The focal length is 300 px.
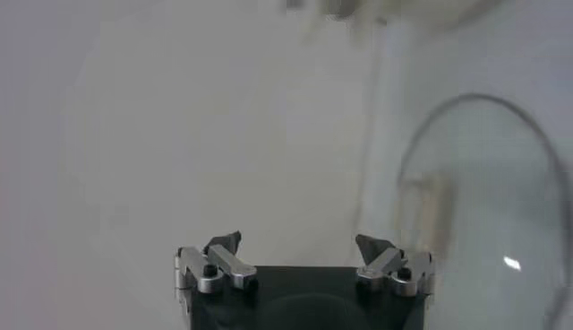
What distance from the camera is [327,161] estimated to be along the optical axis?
26.28 inches

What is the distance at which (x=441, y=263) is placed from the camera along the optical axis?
1.202 feet

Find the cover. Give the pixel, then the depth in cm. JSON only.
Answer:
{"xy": [488, 206], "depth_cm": 29.9}

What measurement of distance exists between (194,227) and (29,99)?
0.464m

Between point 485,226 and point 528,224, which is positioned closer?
point 528,224

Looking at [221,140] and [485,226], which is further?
[221,140]

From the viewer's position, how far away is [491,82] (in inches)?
12.02

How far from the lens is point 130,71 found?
0.648 metres

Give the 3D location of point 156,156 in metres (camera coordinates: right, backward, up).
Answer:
(-0.301, -0.671, 0.022)

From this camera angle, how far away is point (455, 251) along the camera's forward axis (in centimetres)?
34.4

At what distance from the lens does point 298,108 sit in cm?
65.6

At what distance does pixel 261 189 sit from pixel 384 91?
1.106 feet

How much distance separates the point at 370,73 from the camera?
2.112 ft

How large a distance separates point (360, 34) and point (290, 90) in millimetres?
333

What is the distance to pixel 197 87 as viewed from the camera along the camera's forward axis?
2.142 feet

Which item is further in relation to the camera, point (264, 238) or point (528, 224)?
point (264, 238)

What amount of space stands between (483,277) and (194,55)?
2.106 feet

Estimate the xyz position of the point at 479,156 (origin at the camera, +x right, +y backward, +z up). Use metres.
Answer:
(0.207, -0.316, 0.011)
